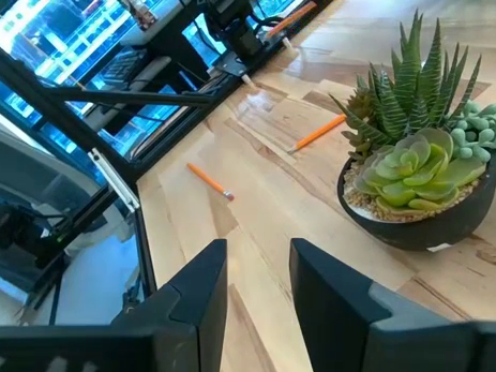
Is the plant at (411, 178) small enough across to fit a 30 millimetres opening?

No

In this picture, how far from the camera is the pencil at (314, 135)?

433 millimetres

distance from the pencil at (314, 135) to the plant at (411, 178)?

231 millimetres

